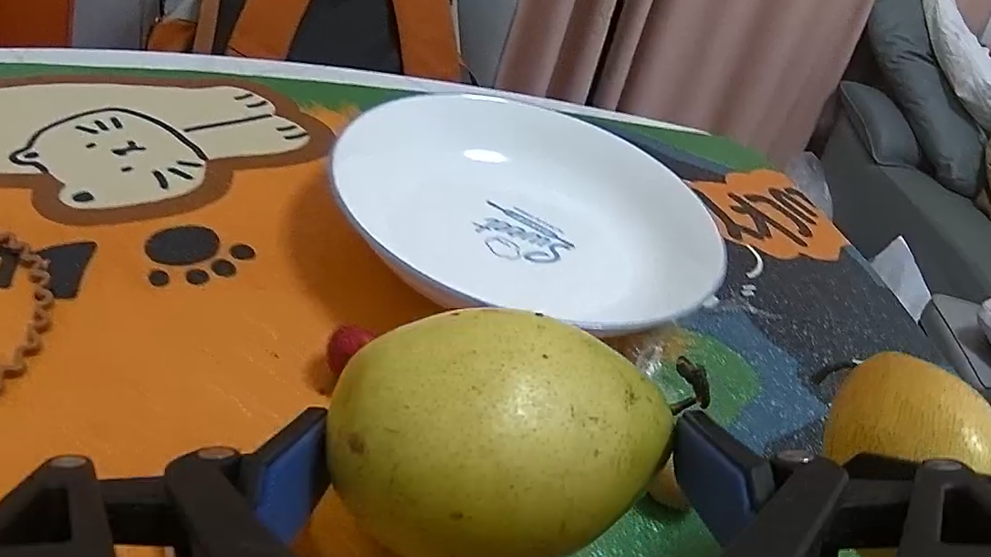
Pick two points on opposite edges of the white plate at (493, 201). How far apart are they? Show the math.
Physical size ≈ 20.3 cm
Edges: (330, 175), (724, 247)
Apparent size = √((724 − 330)² + (247 − 175)²) = 401 px
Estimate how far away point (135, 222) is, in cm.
30.4
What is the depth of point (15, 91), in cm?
36.8
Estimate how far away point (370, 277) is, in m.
0.318
